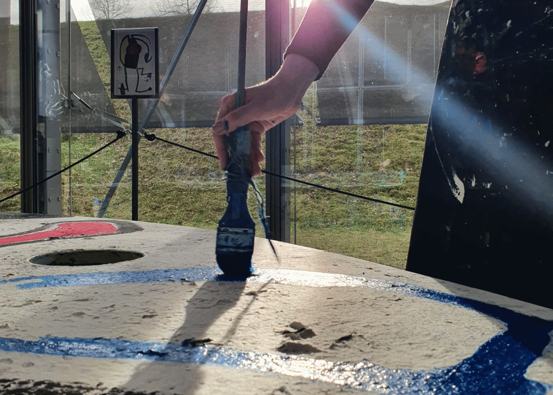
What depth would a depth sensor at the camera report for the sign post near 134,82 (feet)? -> 12.7 ft
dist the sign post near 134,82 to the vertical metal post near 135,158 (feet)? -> 1.2 ft
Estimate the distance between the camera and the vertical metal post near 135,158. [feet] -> 12.8 ft
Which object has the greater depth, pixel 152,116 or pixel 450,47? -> pixel 152,116
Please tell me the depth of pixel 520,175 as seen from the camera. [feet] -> 6.9 ft
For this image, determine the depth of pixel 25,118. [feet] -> 15.1 ft
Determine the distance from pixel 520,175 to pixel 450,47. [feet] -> 1.3 ft
